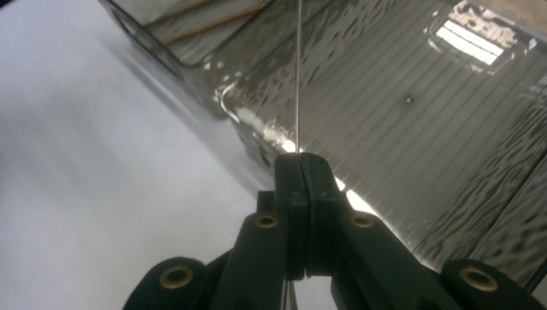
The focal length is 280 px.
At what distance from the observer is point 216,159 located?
240 millimetres

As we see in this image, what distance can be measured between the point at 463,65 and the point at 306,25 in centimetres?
15.8

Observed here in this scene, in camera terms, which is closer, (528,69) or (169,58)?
(169,58)

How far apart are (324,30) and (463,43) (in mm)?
145

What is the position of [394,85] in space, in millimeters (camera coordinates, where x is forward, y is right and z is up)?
(247, 107, 61)

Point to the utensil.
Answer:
(297,78)

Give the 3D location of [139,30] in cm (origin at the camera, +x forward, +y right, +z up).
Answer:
(20.0, -9.6, 9.0)

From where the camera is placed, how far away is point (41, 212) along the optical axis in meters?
0.236

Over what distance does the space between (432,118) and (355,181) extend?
87 mm

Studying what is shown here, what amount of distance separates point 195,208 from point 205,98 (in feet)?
0.289

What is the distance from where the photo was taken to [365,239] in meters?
0.064

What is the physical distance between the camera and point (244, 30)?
0.188 metres

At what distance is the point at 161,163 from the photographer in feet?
0.797

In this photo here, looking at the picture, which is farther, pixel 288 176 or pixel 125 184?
pixel 125 184

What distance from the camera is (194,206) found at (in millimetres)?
227

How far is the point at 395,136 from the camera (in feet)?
0.756

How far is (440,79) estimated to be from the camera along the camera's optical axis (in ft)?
0.804

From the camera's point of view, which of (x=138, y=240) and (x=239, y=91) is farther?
(x=138, y=240)
